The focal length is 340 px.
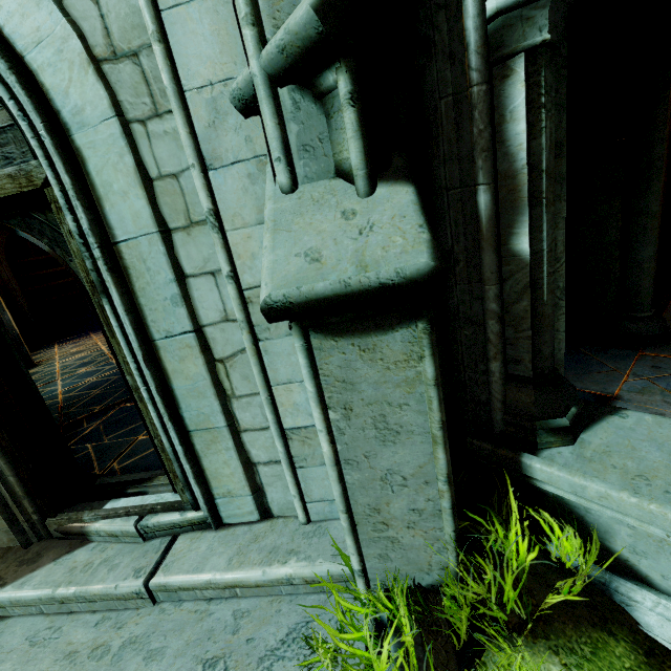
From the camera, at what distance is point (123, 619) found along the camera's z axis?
7.92ft

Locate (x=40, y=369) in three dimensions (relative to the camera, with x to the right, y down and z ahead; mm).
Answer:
(-7752, 895, 8812)

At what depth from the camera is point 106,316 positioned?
229 cm

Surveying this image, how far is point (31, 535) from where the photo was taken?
2.96 m

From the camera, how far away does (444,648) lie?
174 cm

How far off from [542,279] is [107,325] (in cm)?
273

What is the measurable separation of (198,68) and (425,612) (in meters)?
3.08

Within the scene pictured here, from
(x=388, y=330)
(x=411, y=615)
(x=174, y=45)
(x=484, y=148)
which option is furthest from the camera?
(x=411, y=615)

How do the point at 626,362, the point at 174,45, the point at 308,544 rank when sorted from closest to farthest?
the point at 174,45 < the point at 308,544 < the point at 626,362

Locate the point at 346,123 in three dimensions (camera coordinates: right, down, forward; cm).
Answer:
(4, -83, 130)

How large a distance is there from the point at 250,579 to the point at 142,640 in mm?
785

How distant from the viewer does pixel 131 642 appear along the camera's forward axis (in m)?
2.24

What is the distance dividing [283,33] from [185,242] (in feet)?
4.09

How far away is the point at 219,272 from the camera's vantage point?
2.11 meters

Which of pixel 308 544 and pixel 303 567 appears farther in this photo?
pixel 308 544

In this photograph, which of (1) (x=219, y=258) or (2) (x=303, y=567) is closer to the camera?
(1) (x=219, y=258)

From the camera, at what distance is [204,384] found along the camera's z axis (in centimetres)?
234

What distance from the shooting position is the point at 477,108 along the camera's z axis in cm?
153

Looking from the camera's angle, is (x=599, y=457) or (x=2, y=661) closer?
(x=599, y=457)

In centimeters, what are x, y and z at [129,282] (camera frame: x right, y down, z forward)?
(-131, -34, 214)

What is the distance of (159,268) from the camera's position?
210 cm

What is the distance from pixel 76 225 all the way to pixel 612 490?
3.26m

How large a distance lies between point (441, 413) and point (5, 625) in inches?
145
